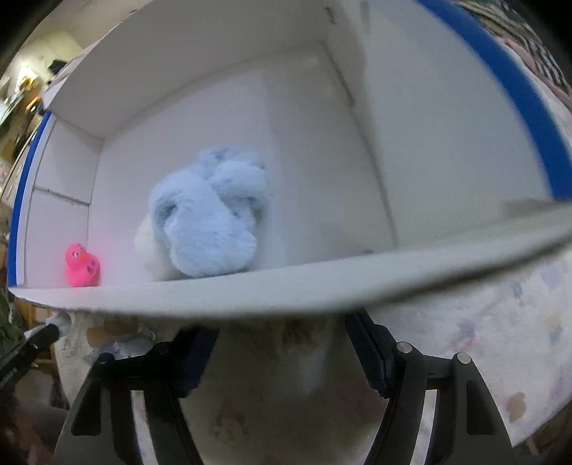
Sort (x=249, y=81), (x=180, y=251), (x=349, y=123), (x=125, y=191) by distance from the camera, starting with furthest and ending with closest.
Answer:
(x=125, y=191), (x=249, y=81), (x=349, y=123), (x=180, y=251)

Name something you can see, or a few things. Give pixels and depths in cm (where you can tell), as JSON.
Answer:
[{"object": "light blue plush toy", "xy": [211, 218], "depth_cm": 8.6}, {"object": "pink rubber duck", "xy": [82, 266]}]

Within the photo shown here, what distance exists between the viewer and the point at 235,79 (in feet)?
0.55

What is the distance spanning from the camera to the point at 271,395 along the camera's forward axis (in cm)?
11.5

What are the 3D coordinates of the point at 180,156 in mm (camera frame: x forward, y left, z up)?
(170, 93, 83)

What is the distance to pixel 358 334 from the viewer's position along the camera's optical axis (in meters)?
0.10

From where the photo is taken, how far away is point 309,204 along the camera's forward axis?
0.14 meters

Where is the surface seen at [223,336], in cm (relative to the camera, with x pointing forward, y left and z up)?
(13.4, 4.1, -5.8)

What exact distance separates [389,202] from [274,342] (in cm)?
10.5

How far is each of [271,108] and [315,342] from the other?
175mm

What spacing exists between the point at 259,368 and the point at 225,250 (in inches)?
3.18

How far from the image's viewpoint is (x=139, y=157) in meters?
0.19

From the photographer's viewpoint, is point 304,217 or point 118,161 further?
point 118,161

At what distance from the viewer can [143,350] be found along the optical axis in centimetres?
13.5

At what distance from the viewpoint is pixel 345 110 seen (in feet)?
0.46

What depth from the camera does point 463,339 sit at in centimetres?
9.3

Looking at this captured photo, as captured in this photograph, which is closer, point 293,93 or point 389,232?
point 389,232

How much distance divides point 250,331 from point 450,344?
126 mm
